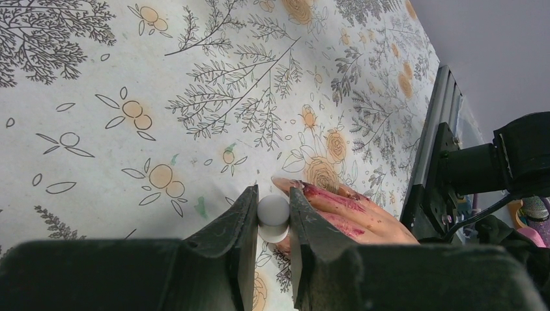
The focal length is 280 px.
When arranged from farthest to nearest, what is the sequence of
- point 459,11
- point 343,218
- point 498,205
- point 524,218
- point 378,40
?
point 524,218
point 459,11
point 378,40
point 498,205
point 343,218

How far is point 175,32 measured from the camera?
17.0 cm

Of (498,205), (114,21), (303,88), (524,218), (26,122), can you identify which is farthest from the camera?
(524,218)

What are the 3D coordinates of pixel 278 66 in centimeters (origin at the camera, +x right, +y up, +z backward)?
(0.3, 7.2, -22.6)

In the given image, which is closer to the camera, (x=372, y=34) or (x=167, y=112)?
(x=167, y=112)

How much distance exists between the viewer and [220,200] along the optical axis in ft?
0.53

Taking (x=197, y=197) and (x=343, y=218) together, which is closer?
(x=197, y=197)

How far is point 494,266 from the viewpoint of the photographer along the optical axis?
1.24 inches

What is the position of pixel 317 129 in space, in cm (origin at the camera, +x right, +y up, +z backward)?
(3.6, 2.2, -23.8)

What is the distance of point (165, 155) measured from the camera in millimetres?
146

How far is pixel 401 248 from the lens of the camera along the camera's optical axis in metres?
0.03

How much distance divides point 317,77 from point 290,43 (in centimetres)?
3.8

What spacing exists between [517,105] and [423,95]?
1.002 ft

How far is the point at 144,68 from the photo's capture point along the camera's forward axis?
0.15 meters

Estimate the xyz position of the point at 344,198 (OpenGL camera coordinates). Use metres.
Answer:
(0.049, -0.031, -0.199)

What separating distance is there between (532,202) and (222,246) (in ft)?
2.67

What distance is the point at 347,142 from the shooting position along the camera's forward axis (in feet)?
0.86

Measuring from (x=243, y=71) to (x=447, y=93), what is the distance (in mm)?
498

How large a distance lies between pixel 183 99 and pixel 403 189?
0.861ft

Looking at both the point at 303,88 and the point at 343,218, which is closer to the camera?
the point at 343,218

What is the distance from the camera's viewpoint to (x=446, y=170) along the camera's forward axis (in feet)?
1.22

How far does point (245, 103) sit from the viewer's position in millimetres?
192

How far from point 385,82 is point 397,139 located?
0.248ft
